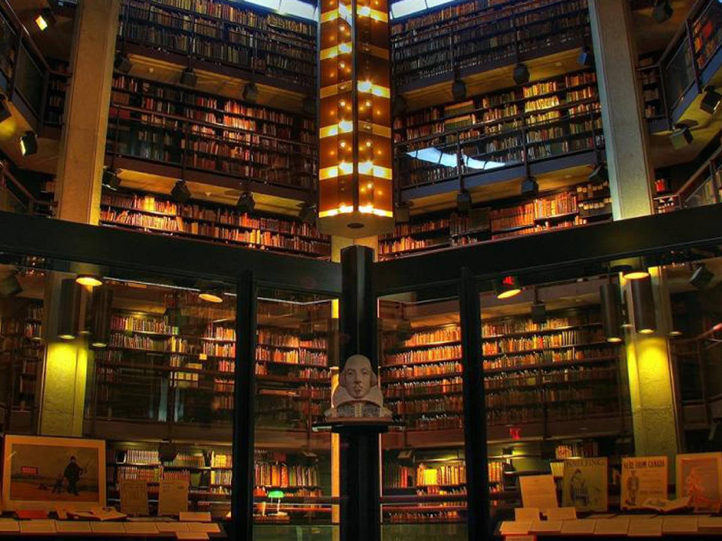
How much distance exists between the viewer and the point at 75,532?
3549 millimetres

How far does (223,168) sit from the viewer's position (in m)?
11.5

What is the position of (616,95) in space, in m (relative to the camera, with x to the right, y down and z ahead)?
(3.43, -2.35, 10.42)

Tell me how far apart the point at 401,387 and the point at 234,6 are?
9.74 meters

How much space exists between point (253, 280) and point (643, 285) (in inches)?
81.6

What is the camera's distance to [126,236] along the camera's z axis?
408cm

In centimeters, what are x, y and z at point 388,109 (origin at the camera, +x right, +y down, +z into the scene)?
(22, -125, 600)

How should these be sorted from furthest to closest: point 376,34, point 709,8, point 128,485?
point 709,8 > point 376,34 > point 128,485

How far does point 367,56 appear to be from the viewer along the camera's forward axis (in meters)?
6.18

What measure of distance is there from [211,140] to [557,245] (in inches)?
328

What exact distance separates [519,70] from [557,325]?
7.69 m

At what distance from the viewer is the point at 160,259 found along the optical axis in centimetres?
414

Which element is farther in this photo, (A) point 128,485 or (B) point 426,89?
(B) point 426,89

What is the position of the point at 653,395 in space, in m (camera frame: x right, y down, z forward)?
(1.45, 0.62, 3.83)

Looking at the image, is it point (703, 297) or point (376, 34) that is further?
point (376, 34)

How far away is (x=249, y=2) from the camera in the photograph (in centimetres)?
1265

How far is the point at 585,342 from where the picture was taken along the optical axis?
4123 millimetres

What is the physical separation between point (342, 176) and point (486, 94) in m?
7.41

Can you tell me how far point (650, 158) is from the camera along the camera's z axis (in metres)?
10.3

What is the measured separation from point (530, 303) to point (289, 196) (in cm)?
765

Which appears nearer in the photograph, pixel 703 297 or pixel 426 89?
pixel 703 297

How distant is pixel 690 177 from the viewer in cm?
1090

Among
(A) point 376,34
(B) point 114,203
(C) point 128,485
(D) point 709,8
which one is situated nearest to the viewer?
(C) point 128,485
